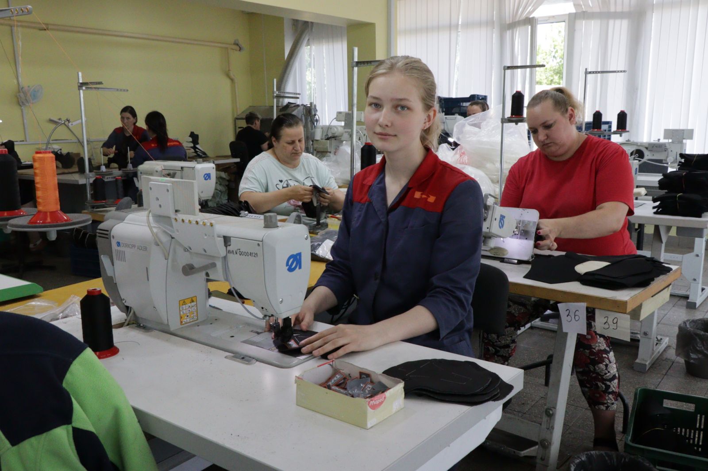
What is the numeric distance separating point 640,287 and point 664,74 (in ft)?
17.0

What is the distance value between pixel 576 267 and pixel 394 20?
235 inches

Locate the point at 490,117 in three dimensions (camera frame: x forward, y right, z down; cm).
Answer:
(421, 99, -85)

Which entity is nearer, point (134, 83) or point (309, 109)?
point (309, 109)

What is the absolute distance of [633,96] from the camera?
6.18 meters

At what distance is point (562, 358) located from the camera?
6.00ft

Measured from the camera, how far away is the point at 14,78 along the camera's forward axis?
6293mm

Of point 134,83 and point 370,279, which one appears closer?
point 370,279

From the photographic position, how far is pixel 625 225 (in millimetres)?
2361

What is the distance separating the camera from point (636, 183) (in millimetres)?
4527

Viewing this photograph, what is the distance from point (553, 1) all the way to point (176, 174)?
6.24m

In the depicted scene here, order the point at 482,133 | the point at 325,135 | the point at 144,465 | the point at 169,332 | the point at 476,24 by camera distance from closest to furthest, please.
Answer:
the point at 144,465
the point at 169,332
the point at 482,133
the point at 325,135
the point at 476,24

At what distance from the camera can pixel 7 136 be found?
20.3 ft

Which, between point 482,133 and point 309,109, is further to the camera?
point 309,109

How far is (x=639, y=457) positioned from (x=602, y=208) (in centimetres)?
92

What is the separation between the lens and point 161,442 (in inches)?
56.7

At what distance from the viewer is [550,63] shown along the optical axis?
270 inches

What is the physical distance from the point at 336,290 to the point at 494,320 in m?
0.50

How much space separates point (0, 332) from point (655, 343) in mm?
2954

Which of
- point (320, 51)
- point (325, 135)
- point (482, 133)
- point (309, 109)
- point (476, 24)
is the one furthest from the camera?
point (320, 51)

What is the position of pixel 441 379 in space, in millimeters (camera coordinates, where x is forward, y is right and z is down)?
(1059, 158, 260)

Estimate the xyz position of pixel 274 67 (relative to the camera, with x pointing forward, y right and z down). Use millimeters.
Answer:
(8891, -1213, -2549)

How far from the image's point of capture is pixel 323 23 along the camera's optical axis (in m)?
7.25
